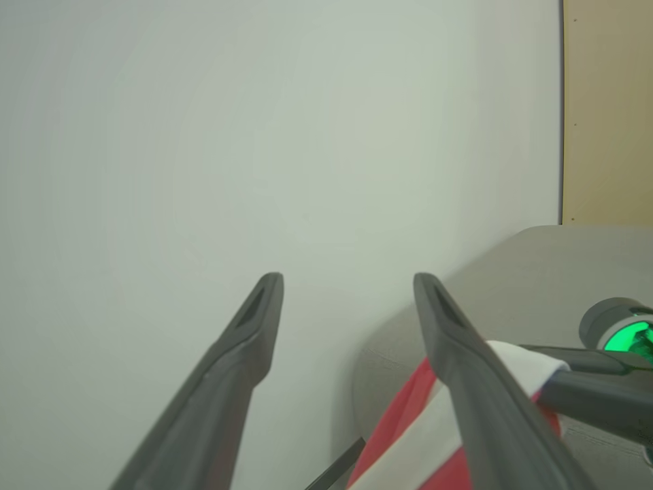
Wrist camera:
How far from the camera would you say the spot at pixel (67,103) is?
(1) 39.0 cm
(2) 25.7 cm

1

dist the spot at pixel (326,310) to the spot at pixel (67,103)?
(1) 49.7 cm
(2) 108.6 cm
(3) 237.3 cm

1

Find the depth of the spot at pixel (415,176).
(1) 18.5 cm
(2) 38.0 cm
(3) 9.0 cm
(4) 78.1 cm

4

